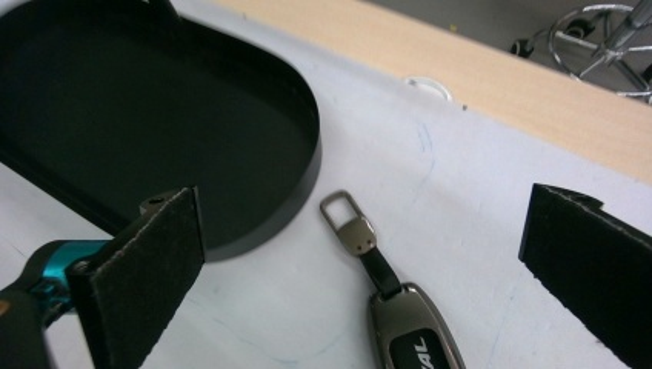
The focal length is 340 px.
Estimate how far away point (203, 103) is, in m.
0.25
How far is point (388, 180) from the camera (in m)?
0.22
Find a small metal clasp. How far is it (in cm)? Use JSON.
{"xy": [355, 234], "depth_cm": 19.7}
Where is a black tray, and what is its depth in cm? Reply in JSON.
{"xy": [149, 106], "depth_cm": 25.5}
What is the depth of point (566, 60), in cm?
103.3
